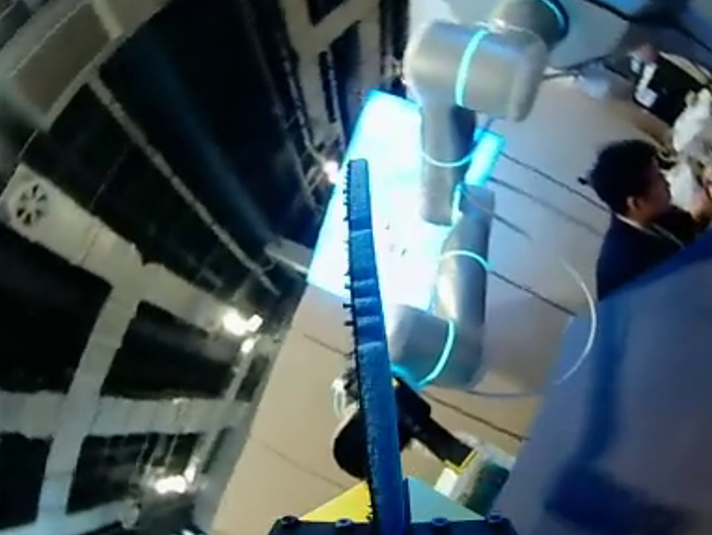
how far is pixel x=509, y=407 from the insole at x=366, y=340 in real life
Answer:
Roughly 2.3 m.
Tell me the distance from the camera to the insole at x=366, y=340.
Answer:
Roughly 0.1 m.
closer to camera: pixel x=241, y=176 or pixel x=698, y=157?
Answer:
Pixel x=698, y=157.
